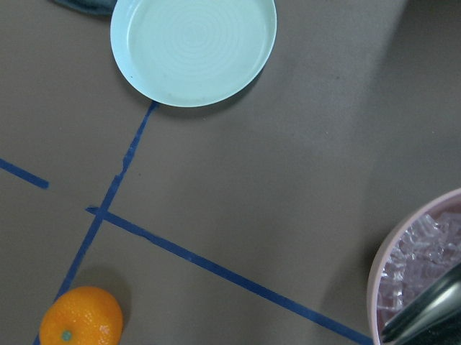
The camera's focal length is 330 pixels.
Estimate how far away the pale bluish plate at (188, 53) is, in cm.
37.2
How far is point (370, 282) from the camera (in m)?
0.263
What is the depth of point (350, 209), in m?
0.345
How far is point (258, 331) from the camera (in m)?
0.339
